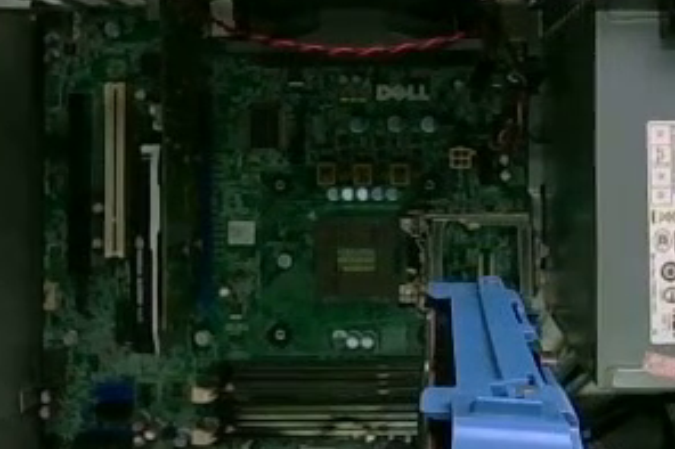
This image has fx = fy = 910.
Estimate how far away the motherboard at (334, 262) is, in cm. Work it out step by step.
Physical size ≈ 24.3 cm
Edge pixels: (47, 261), (535, 264)
Size in the image = sqrt((535 - 47)^2 + (264 - 261)^2) = 488 px
Distance from the camera = focal length * physical size / size in the image = 910 * 24.3 / 488 = 45.3 cm
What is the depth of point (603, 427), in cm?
46.0
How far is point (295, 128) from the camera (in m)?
0.453
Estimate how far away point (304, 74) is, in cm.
45.4
